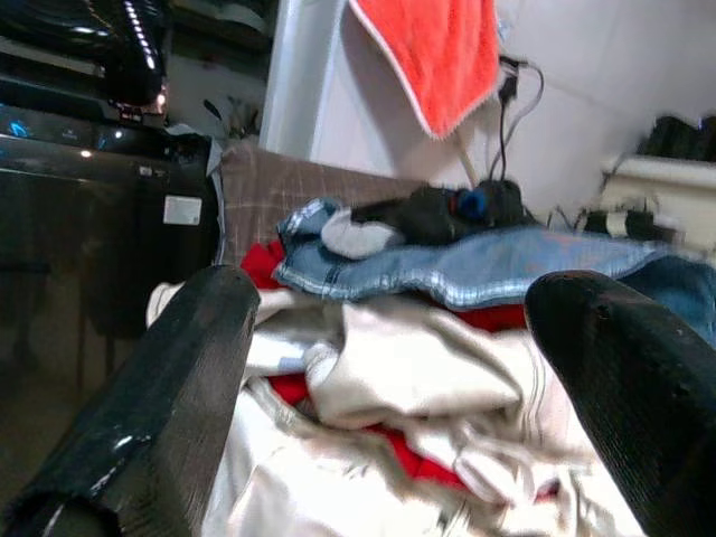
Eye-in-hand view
1. Estimate how far from the lens the spot at (404, 313) is.
0.292 metres
2. How far is the spot at (611, 445) from me, looking through this camera?
0.078 metres
3. Please tell me the depth of the orange cloth at (432, 55) as seen from the camera. Answer "unknown" if you can't see it.
0.618 metres
